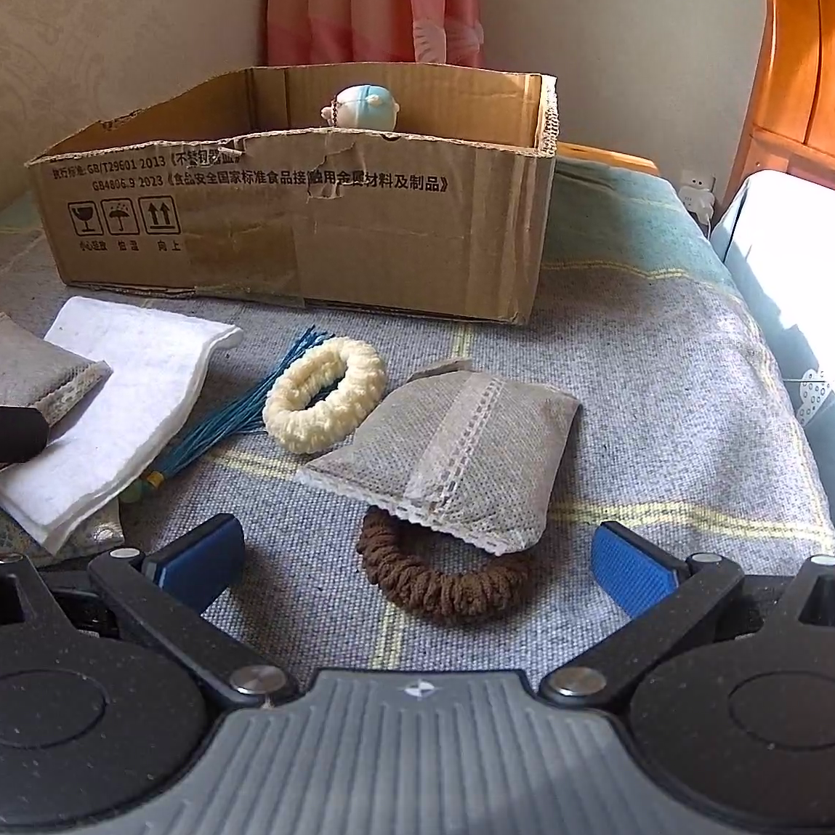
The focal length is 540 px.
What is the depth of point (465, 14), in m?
0.777
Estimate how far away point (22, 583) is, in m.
0.072
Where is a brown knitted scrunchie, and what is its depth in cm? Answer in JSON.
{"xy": [438, 586], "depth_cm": 12.6}
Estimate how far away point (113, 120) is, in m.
0.251
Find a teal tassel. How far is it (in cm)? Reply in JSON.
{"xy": [249, 408], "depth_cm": 18.2}
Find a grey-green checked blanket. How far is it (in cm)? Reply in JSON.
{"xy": [642, 365], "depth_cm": 21.1}
